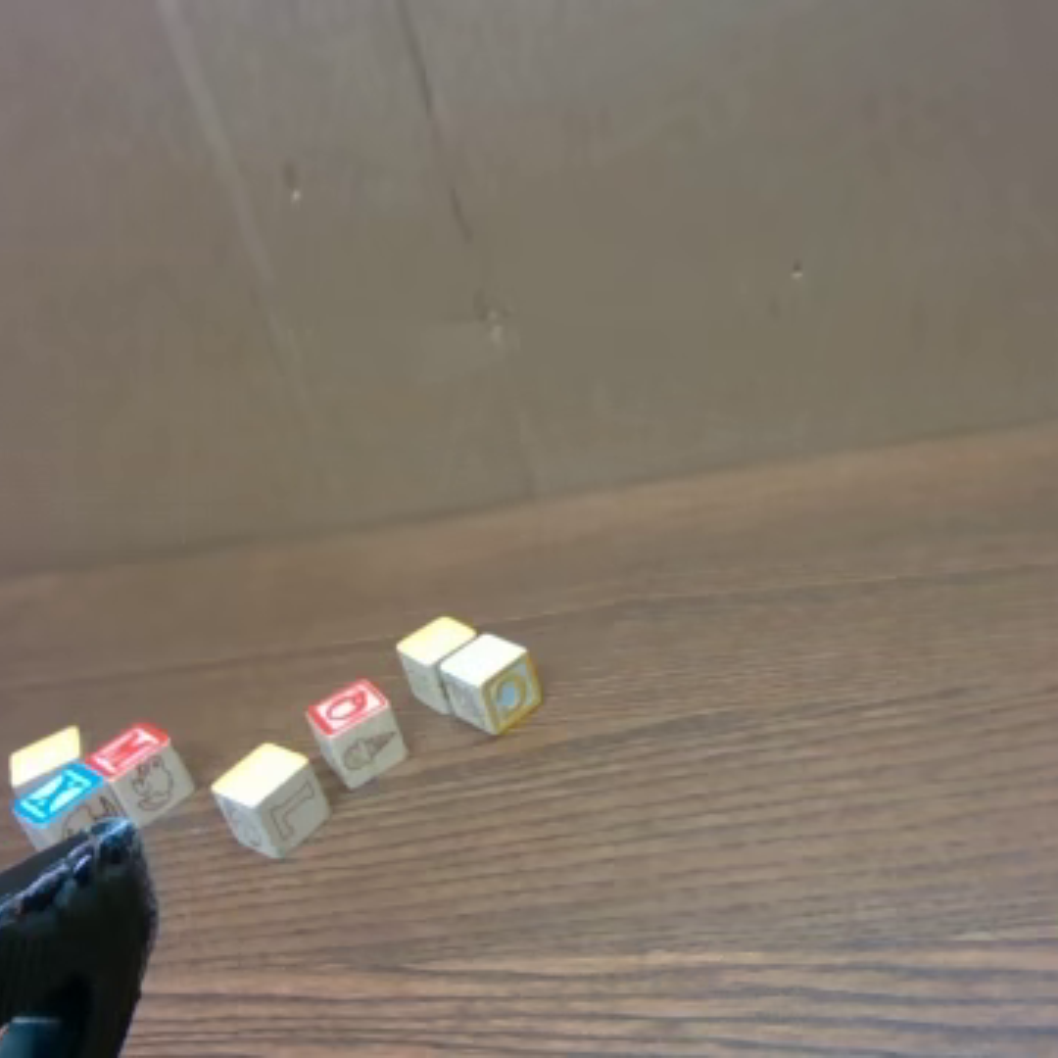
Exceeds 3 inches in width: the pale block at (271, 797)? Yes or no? no
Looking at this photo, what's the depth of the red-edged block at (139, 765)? ~41.7 centimetres
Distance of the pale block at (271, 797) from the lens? ~37.7 centimetres
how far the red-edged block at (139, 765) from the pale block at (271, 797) ~8.3 centimetres
